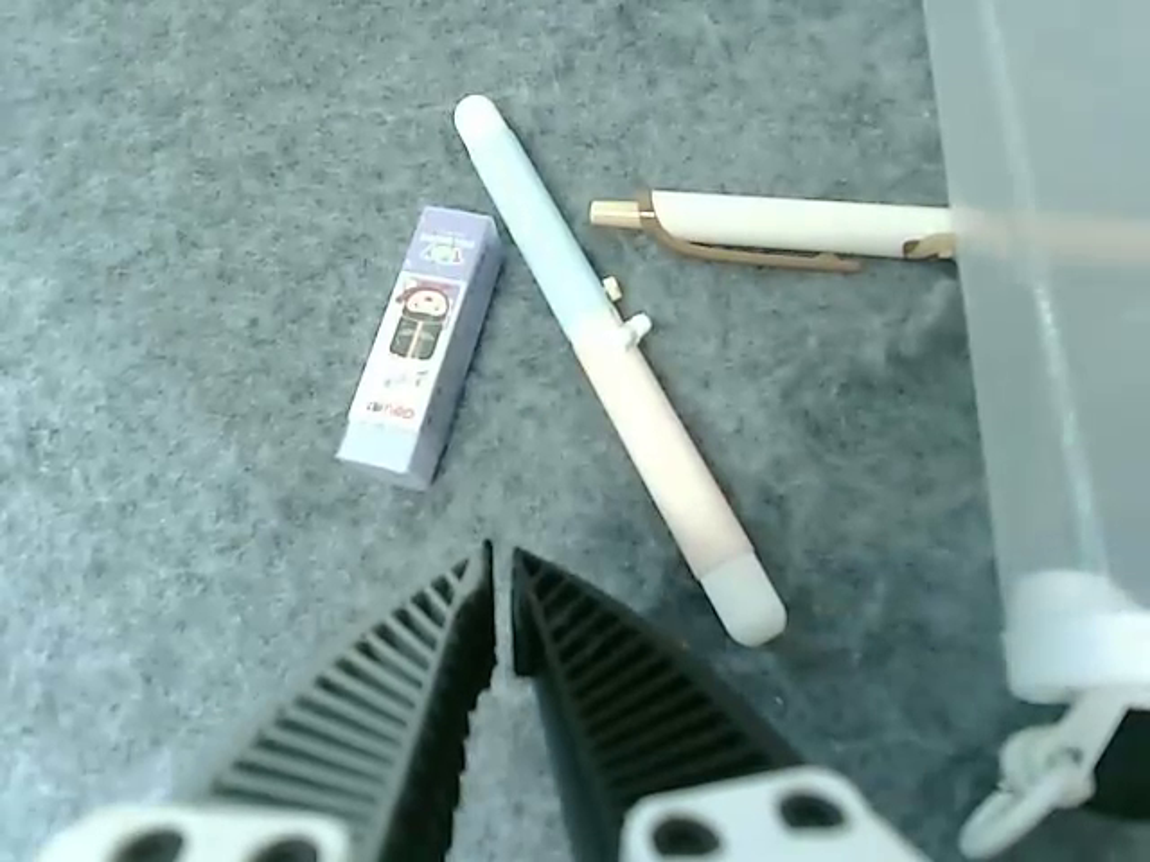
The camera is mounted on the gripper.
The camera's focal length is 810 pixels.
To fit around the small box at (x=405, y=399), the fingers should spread two centimetres.
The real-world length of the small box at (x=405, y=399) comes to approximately six centimetres.
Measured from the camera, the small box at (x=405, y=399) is sixteen centimetres away.
